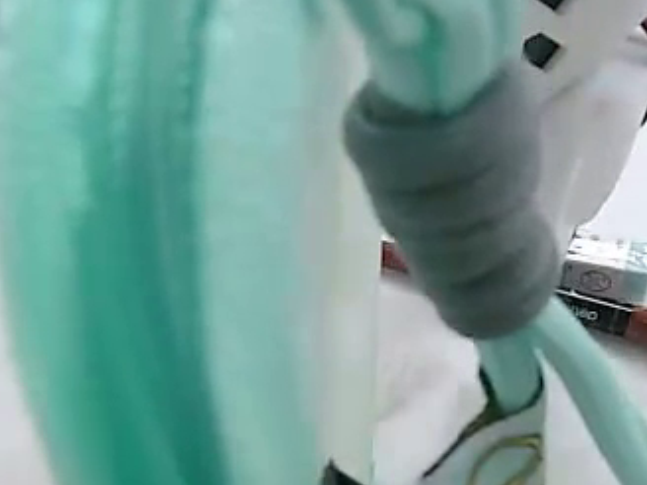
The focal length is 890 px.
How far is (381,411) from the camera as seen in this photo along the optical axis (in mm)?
287

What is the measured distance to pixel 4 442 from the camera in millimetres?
286

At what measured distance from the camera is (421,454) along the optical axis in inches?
10.80

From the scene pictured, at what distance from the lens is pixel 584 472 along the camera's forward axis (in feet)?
0.874

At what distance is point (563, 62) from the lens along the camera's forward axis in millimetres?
199

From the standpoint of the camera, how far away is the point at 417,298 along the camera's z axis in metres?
0.324

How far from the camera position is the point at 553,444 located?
27.5 cm

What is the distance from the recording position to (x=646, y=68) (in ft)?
0.696
